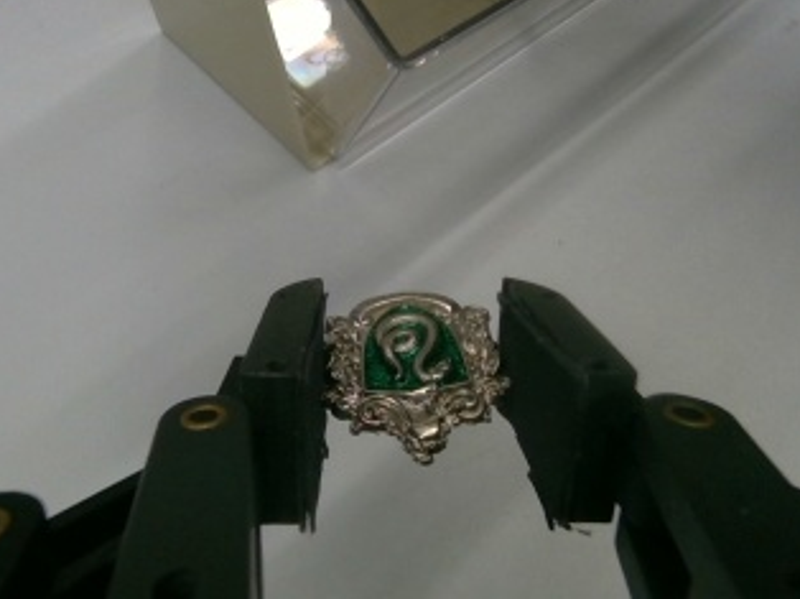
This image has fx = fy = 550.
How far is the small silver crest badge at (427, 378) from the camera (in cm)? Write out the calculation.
Real span: about 2.7 cm
Endpoints: (332, 378), (505, 378)
Span in pixels = 505 - 332 = 173 px
Depth = focal length * real span / span in pixels = 550 * 2.7 / 173 = 8.6 cm
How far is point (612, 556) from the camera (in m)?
0.16
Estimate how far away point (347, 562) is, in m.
0.16
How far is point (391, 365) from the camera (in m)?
0.09
